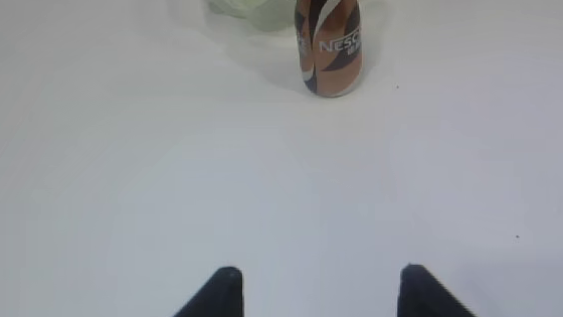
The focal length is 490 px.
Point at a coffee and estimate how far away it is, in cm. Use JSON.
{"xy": [330, 30], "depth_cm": 41.1}
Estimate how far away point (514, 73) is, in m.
0.47
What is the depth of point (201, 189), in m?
0.42
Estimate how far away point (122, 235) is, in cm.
40.1
